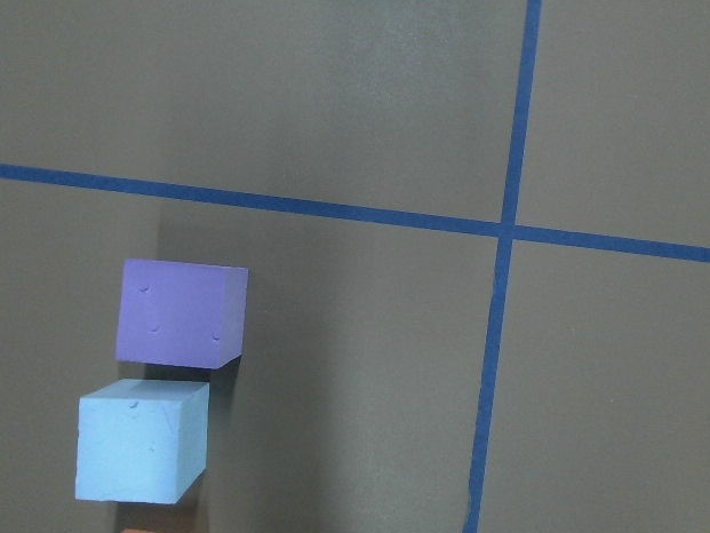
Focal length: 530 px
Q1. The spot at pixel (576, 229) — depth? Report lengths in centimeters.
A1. 36.8cm

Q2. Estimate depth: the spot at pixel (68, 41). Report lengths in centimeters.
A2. 37.0cm

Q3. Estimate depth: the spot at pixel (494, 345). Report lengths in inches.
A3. 14.5in

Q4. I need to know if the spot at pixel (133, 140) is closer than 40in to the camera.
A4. yes

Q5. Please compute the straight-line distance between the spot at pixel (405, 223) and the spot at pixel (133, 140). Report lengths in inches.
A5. 7.9in

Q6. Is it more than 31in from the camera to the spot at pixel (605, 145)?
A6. no

